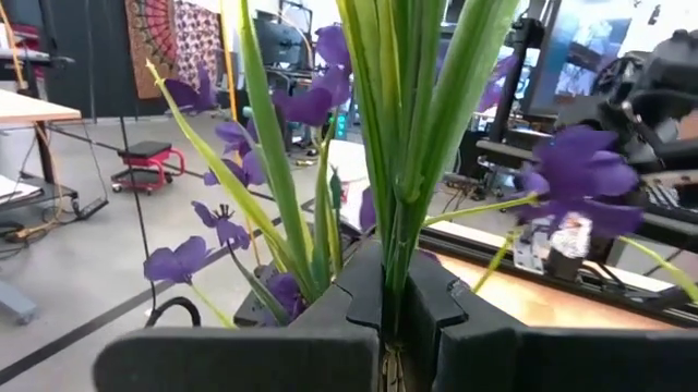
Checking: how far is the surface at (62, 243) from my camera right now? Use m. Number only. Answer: 2.006
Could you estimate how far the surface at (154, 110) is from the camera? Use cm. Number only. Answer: 461.6
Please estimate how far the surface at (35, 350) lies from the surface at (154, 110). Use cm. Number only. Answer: 396.1
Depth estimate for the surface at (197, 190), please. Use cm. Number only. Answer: 302.0
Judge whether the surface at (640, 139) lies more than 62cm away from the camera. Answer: no
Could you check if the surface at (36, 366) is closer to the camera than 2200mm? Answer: yes
